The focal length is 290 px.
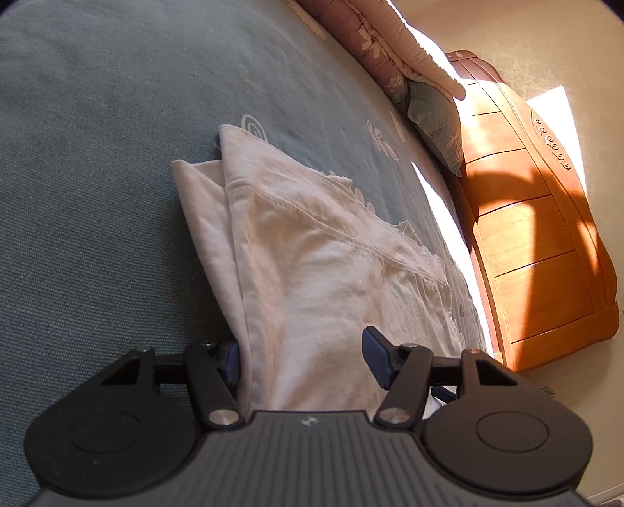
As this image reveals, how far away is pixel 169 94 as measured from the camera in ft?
0.499

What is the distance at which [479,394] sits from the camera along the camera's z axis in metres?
0.063

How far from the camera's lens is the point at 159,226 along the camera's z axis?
0.417ft

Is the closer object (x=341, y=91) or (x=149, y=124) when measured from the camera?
(x=149, y=124)

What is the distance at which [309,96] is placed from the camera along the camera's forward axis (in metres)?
0.325

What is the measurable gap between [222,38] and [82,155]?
21.3cm

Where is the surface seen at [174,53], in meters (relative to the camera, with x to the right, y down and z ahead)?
(-0.104, -0.162, 0.165)

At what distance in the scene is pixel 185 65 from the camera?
17.0cm

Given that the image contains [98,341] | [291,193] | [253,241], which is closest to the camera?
[98,341]

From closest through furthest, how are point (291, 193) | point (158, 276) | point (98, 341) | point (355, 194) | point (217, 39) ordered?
point (98, 341), point (158, 276), point (291, 193), point (217, 39), point (355, 194)

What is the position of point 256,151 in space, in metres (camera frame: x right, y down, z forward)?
(-0.035, -0.073, 0.181)

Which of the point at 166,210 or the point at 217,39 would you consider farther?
the point at 217,39

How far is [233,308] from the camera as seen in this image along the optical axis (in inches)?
5.25

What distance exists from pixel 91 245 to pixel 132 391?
70mm

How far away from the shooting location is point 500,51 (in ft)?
3.613

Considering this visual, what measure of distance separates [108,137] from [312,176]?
16.0 centimetres

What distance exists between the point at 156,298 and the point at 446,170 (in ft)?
4.083

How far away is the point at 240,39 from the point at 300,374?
0.330m

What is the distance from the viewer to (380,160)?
1.507 feet

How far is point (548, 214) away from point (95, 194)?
4.233ft

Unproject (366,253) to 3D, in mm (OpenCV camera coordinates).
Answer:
(54, -9, 274)

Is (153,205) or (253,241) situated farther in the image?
(253,241)

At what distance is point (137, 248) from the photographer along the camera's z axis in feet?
0.378
